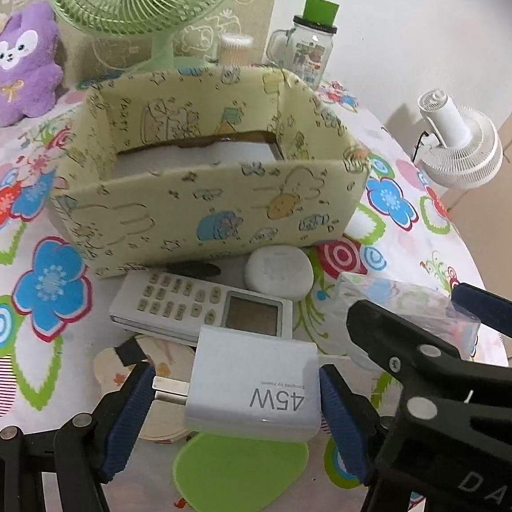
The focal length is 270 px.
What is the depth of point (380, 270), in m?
0.236
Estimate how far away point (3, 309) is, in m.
0.178
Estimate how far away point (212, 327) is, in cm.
11.8
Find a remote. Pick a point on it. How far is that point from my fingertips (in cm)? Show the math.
Where the fingertips would meet: pixel (232, 365), depth ≈ 13.1 cm
Remote: pixel (158, 303), depth ≈ 17.1 cm
Ahead = object depth - fingertip depth = 17.1 - 13.1 = 4.0 cm
Right of the fingertips ≈ -4.8 cm
Down from the fingertips ≈ -2.9 cm
Distance = √(ahead² + right² + down²) = √(4.0² + (-4.8)² + (-2.9)²) = 6.9 cm
